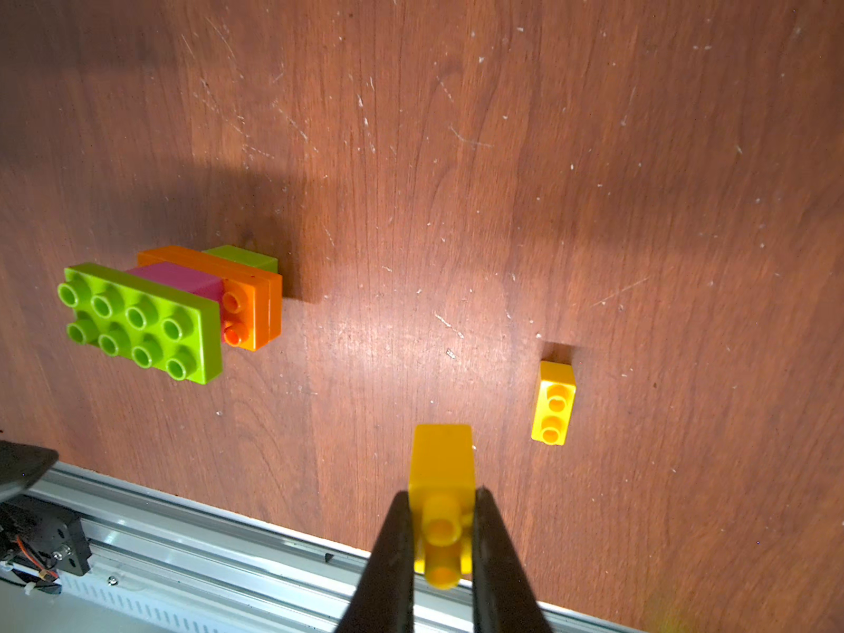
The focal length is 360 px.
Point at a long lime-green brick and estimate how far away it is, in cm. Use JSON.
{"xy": [135, 288], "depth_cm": 13.7}
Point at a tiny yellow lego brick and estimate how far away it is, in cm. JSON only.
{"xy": [441, 482], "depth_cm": 9.9}
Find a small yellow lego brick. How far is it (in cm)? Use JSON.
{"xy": [557, 385], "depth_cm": 16.0}
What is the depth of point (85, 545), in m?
0.336
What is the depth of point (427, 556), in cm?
7.1
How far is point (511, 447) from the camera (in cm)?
19.9
